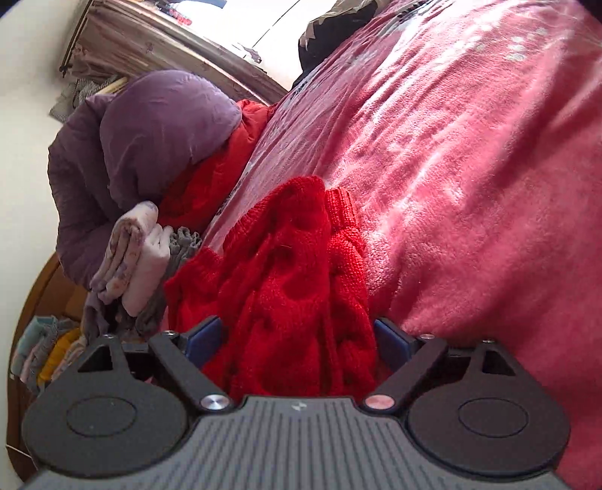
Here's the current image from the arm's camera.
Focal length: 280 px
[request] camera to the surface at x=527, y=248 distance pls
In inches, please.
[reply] 3.5 in.
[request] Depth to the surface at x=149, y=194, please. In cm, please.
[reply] 66.3 cm.
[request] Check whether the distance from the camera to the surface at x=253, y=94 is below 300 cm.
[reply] Yep.
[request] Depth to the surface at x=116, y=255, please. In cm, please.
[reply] 50.0 cm.
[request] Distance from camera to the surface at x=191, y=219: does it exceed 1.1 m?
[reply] Nope.
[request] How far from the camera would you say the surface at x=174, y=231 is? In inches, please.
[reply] 25.6 in.
